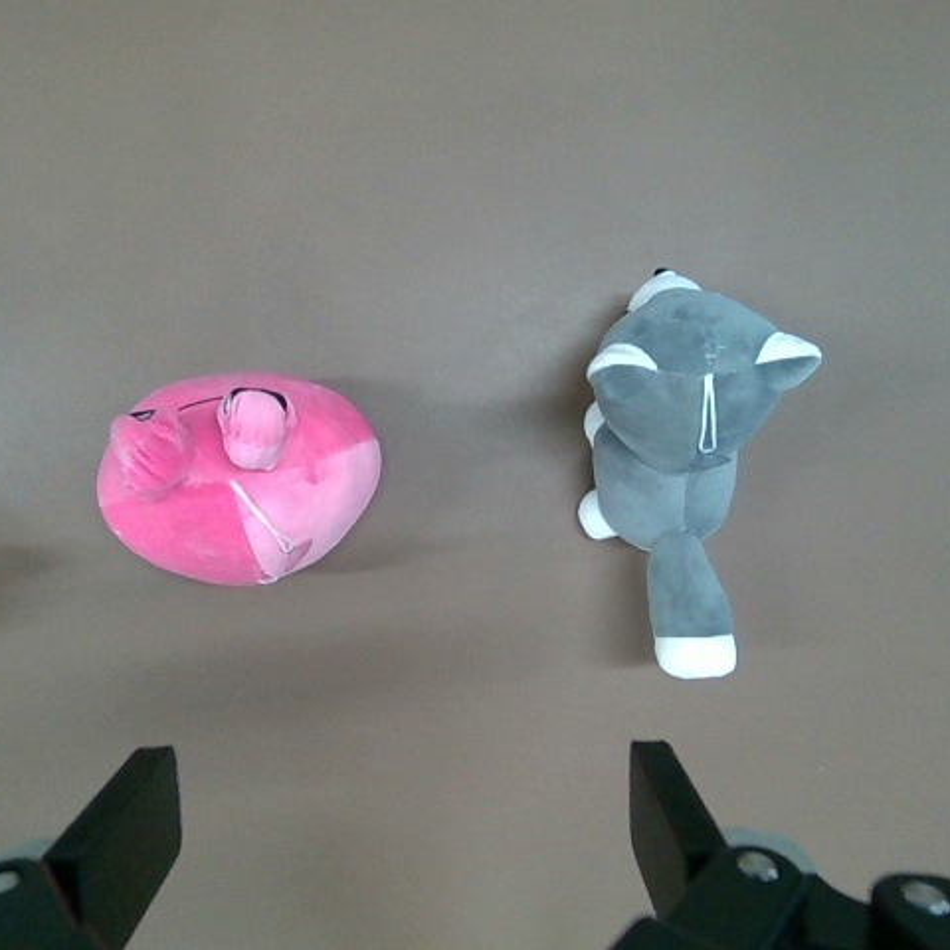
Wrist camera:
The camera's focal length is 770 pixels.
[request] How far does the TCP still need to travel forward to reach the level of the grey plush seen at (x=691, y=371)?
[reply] 0.300 m
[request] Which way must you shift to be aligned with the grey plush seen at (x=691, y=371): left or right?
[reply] Right
